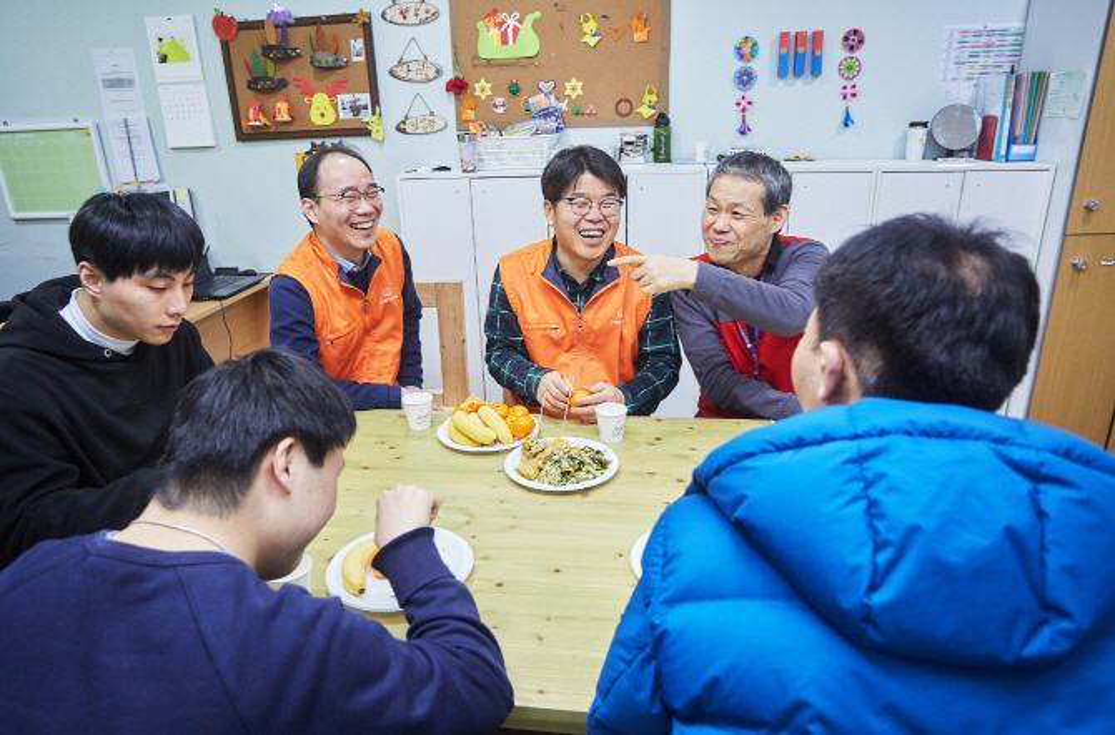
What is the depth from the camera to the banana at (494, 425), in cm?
164.9
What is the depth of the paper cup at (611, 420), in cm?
165.7
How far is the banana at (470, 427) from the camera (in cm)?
163.9
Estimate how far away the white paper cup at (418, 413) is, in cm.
174.3
